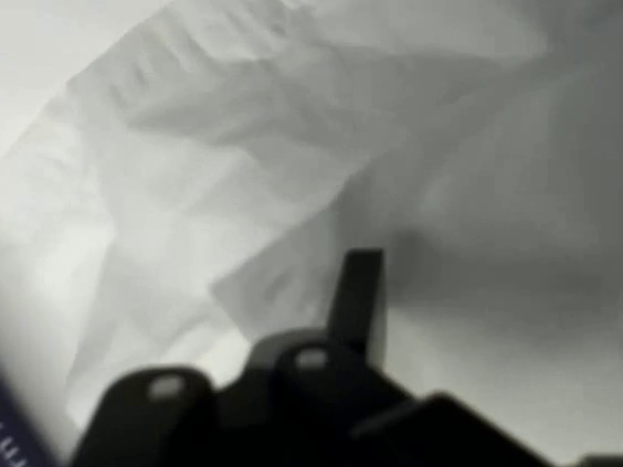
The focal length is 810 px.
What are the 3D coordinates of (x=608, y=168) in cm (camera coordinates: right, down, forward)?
(6.3, -1.4, 16.6)

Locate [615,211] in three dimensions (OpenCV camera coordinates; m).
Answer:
(0.065, -0.005, 0.165)

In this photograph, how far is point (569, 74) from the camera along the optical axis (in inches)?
6.64

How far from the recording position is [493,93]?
171mm

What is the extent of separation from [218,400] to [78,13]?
131 millimetres

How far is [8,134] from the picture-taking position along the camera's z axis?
22.7cm

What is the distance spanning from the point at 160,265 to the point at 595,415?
0.099m

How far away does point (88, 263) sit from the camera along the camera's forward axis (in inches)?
9.00

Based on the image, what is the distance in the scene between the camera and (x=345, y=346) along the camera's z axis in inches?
4.79

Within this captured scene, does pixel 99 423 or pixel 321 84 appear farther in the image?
pixel 321 84

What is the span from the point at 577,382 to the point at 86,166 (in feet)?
0.429

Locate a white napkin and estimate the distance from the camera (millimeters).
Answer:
(442, 64), 179 millimeters

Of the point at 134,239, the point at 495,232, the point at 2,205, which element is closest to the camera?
the point at 495,232

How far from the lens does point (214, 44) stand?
0.198 metres

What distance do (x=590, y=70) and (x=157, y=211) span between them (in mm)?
100

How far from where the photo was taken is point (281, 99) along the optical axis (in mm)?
186

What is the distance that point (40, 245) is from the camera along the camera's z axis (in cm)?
23.1

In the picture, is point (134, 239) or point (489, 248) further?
point (134, 239)
